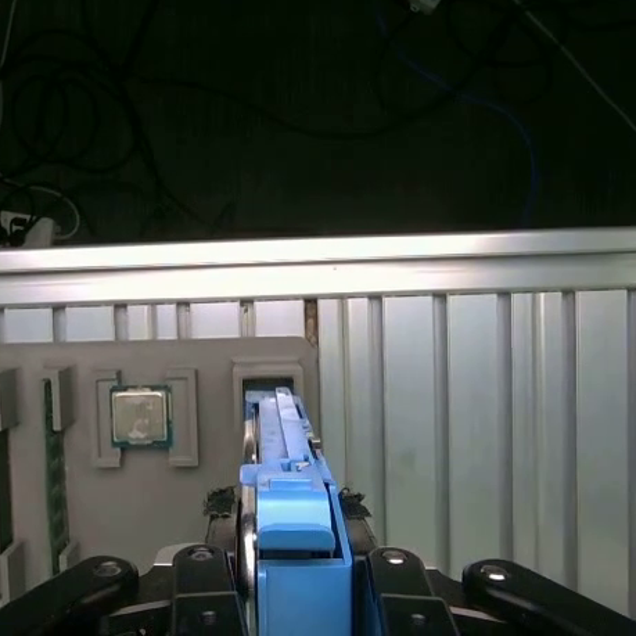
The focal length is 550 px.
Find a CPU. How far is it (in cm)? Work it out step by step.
Location: (139, 417)
Edge pixels: (110, 416), (169, 416)
Apparent size = 169 - 110 = 59 px
Physical size ≈ 3.6 cm
Distance from the camera = focal length × physical size / apparent size = 550 × 3.6 / 59 = 33.6 cm
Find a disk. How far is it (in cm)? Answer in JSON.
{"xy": [291, 503], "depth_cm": 12.5}
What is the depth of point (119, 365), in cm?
33.6
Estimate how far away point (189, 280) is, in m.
0.34
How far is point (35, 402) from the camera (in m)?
0.34
